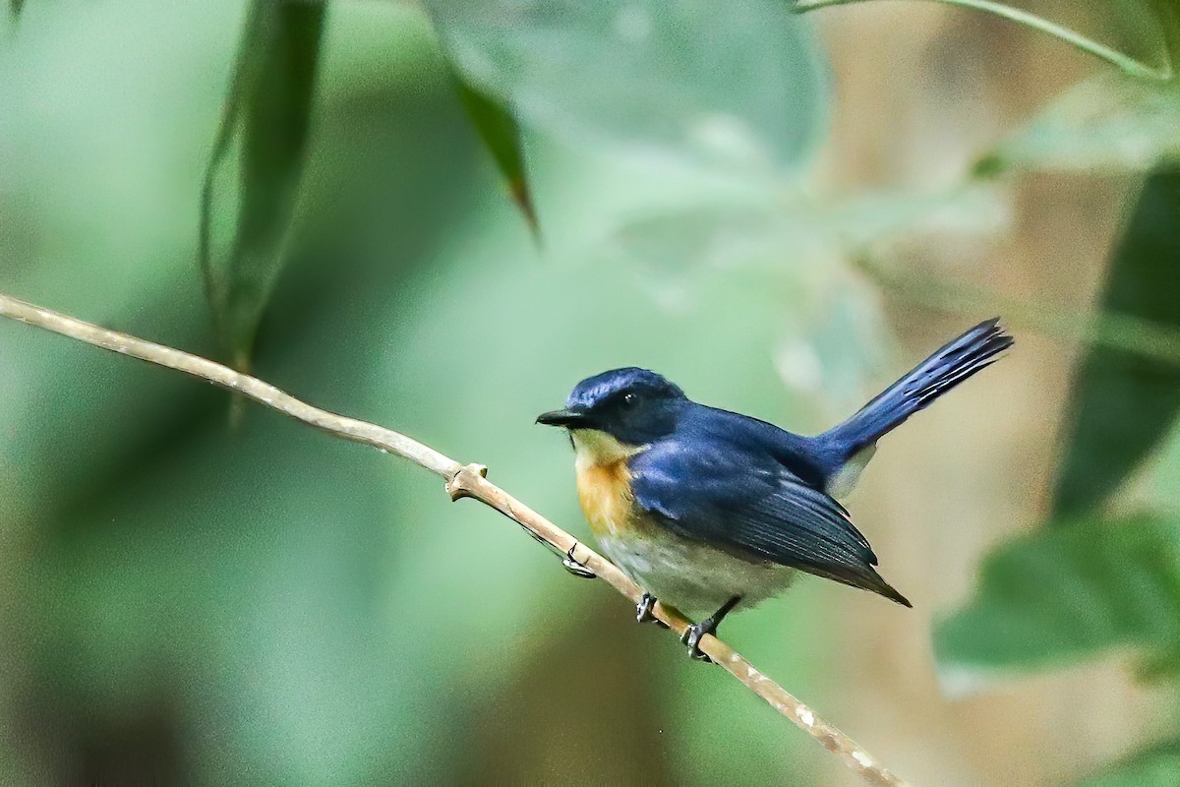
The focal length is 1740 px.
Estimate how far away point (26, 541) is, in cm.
49.9
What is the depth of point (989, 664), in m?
0.465
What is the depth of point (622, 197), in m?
0.604
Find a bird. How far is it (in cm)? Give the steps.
Location: (736, 484)
Opposite edges: (586, 519), (1011, 342)
Size in the image = √((1011 - 586)² + (519 - 342)²) = 460 px
Actual size ≈ 11.0 cm
Distance = focal length × actual size / size in the image = 1740 × 11.0 / 460 = 41.6 cm
